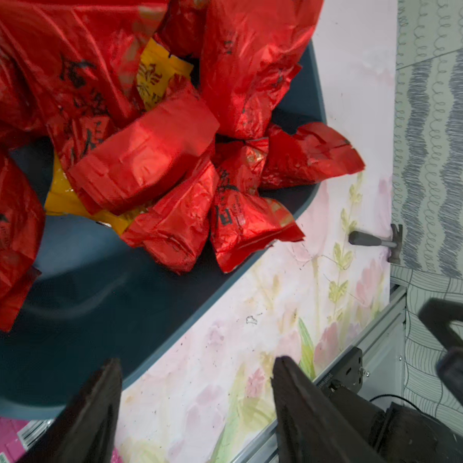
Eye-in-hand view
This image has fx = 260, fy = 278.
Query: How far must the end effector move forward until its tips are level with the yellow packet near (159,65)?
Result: Still 0.117 metres.
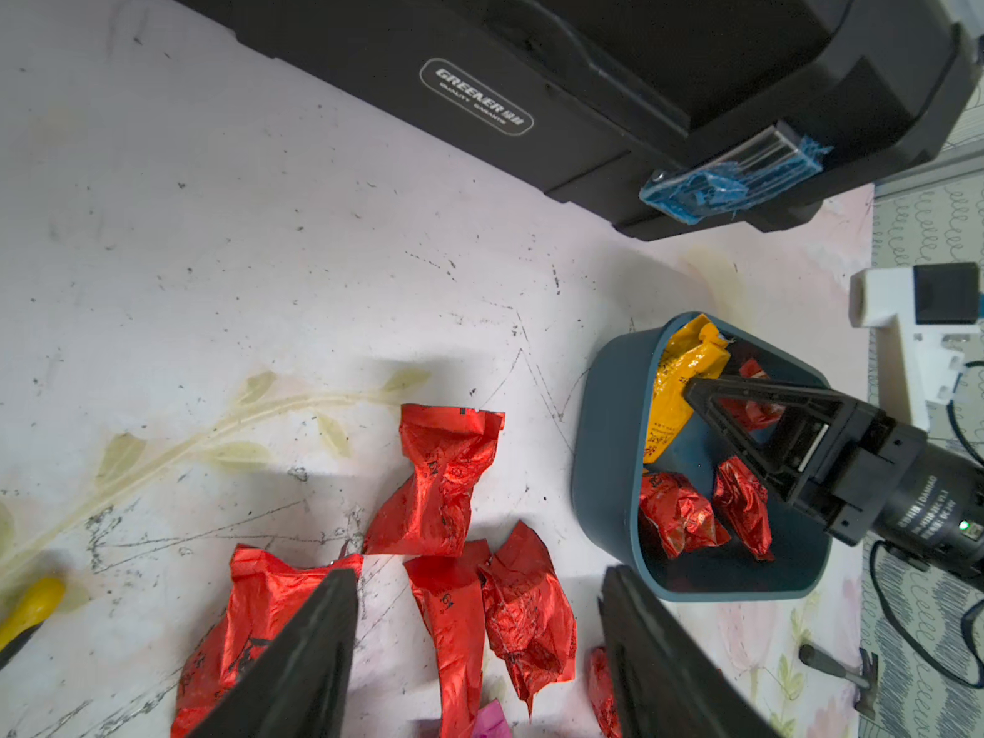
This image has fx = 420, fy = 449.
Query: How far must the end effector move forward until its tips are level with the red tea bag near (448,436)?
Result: Still 0.106 metres.
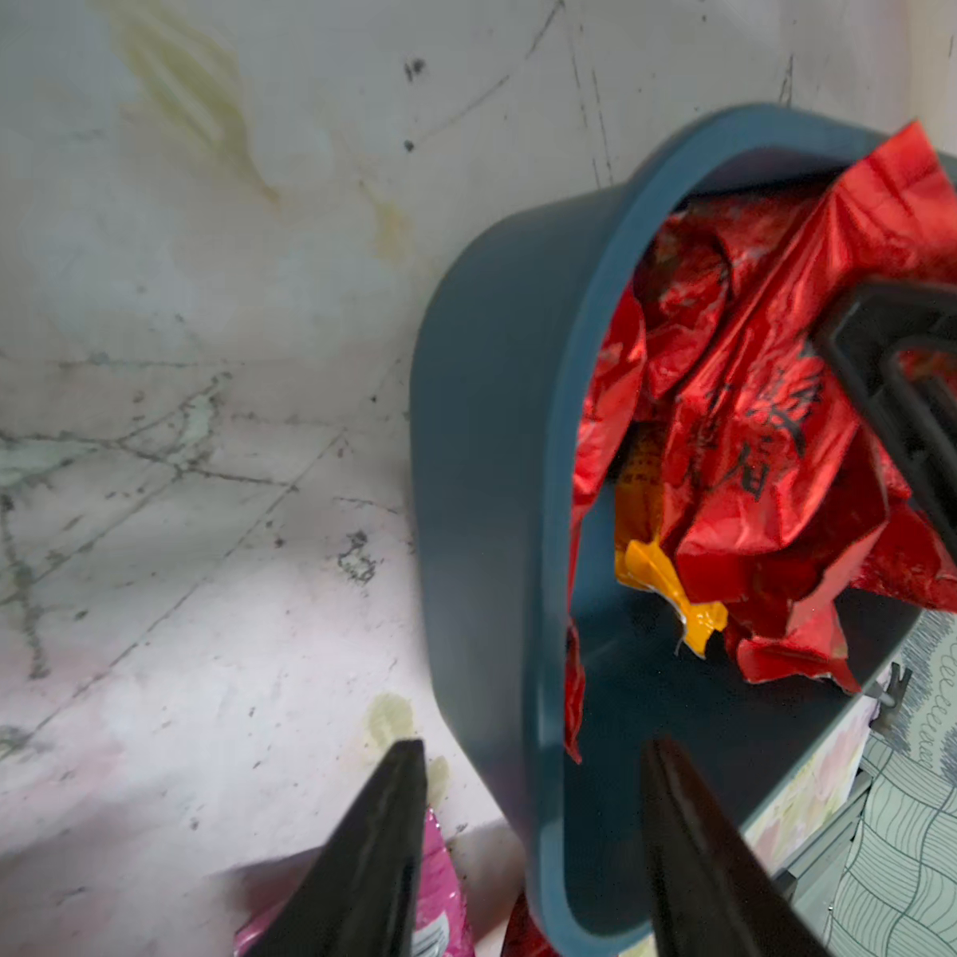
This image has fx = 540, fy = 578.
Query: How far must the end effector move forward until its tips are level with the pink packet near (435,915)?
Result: Still 0.016 metres.
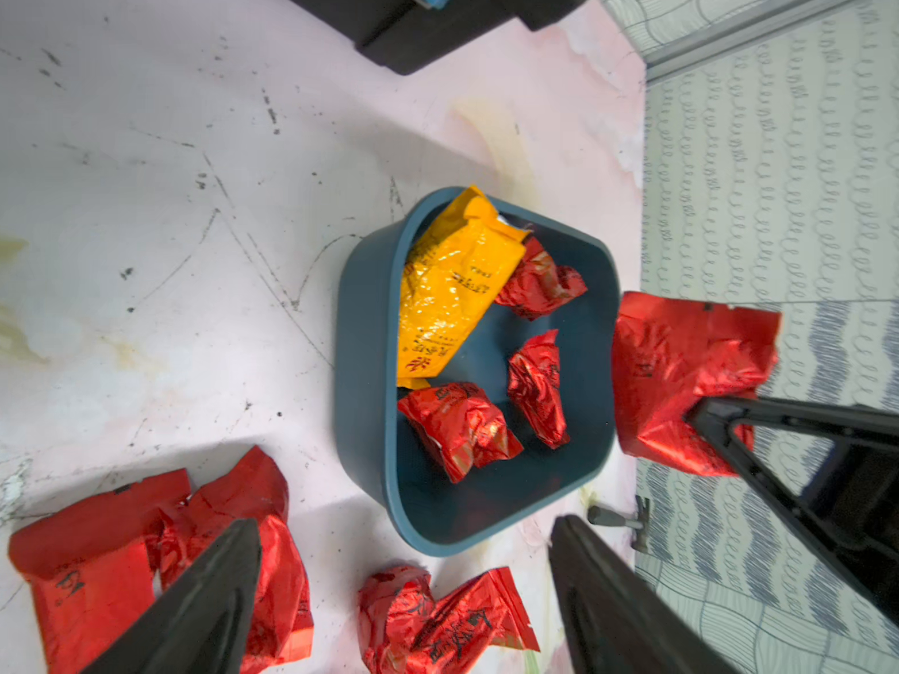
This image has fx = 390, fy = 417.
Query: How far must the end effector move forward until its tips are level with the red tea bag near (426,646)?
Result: Still 0.071 metres.
